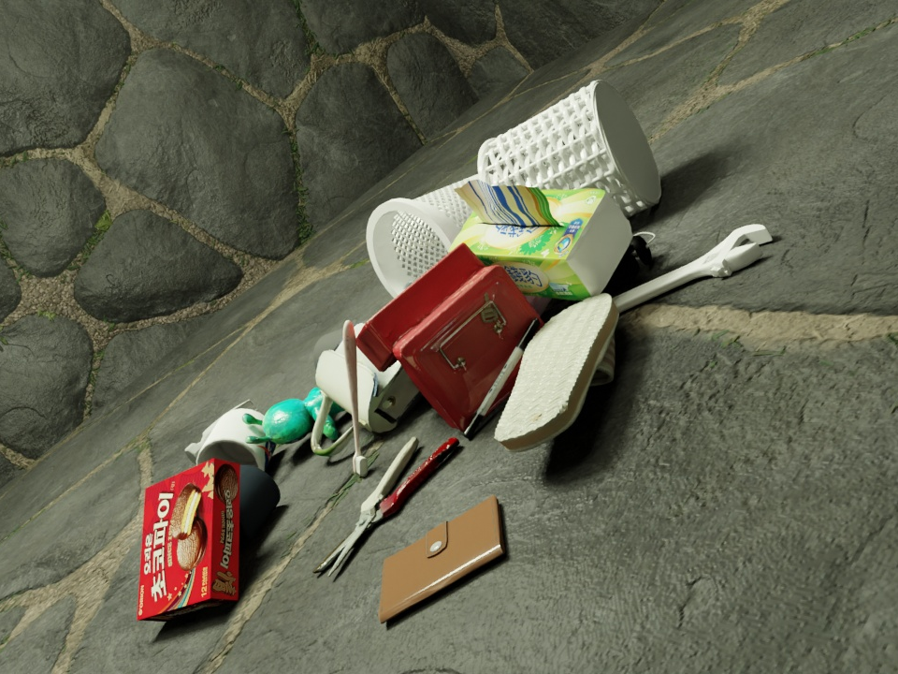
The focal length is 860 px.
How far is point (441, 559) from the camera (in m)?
0.720
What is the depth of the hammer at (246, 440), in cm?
137.3
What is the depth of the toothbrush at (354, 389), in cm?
98.1
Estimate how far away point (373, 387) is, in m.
1.059
